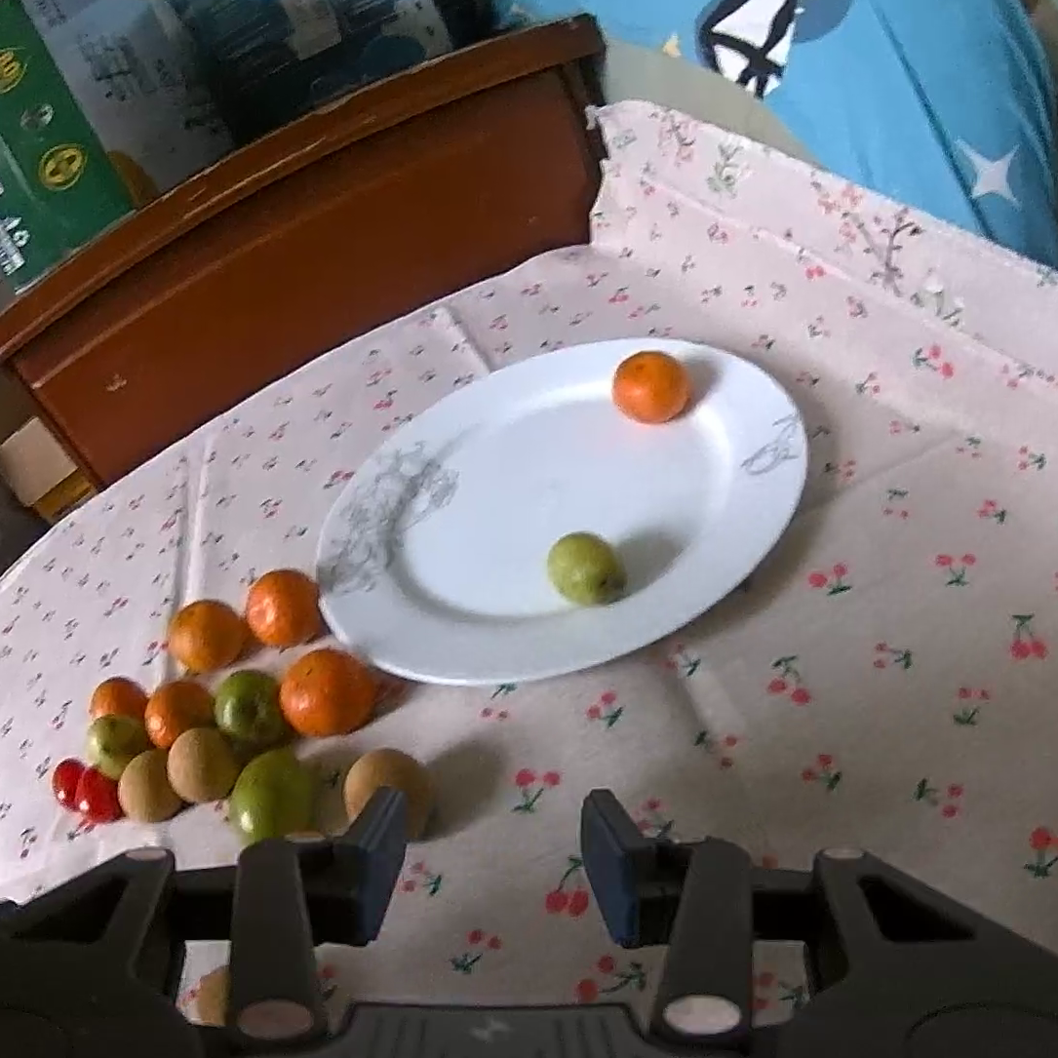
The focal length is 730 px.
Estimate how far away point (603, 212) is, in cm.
42.7
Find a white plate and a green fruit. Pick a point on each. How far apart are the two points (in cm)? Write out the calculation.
White plate: pixel (440, 536), depth ≈ 30.6 cm
Green fruit: pixel (586, 571), depth ≈ 23.1 cm
Offset in the image plane ≈ 5.6 cm
Depth offset = 30.6 - 23.1 = 7.5 cm
Straight-line distance = √(offset in the image plane² + depth offset²) = √(5.6² + 7.5²) = 9.4 cm
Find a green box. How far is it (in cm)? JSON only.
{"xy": [60, 109], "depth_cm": 30.6}
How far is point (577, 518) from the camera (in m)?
0.281
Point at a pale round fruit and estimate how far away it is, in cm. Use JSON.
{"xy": [202, 764], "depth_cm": 24.8}
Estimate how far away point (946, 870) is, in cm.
14.7
